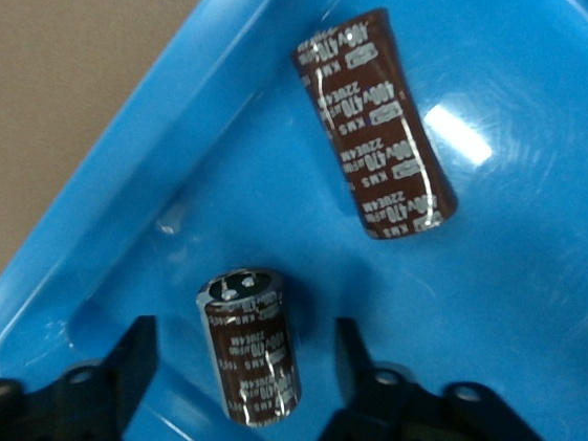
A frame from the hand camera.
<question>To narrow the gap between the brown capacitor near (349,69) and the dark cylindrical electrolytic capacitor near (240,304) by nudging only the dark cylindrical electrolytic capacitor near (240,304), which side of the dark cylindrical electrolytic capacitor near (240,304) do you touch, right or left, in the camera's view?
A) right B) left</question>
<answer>B</answer>
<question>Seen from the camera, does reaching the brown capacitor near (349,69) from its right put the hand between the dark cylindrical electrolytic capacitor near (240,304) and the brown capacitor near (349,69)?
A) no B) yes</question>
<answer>A</answer>
